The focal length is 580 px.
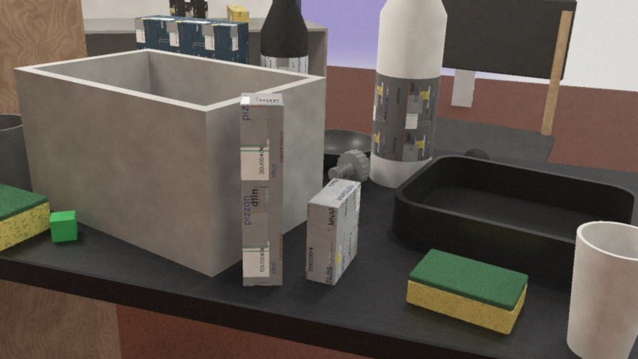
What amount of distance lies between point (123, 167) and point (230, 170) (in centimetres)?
12.6

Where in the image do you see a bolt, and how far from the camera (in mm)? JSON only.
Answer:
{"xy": [351, 167], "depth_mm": 806}

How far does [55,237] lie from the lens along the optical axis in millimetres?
639

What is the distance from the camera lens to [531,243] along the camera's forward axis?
0.594 meters

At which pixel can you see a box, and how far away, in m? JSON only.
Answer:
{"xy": [332, 230], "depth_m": 0.553}

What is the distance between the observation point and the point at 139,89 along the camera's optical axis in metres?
0.813

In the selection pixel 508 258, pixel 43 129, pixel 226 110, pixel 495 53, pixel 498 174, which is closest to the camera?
pixel 226 110

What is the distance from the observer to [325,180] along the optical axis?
837 mm

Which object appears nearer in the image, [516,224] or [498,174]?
[516,224]

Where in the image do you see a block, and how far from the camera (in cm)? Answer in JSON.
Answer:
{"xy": [63, 226], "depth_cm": 63.7}

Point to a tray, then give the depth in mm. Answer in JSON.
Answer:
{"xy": [507, 205], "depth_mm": 765}

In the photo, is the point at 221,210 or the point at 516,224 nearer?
the point at 221,210

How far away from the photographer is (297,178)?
0.675m

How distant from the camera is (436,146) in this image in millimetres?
1624

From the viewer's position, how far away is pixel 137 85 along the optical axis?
809mm

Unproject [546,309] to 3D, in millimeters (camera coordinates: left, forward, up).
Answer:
(-213, 547, -122)

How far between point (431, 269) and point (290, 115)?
8.77 inches

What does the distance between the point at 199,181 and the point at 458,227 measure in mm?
280

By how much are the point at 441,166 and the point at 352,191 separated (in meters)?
0.267

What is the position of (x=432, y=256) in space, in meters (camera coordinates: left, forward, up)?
(-0.111, 0.572, -0.076)

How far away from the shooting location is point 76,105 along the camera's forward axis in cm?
62.4
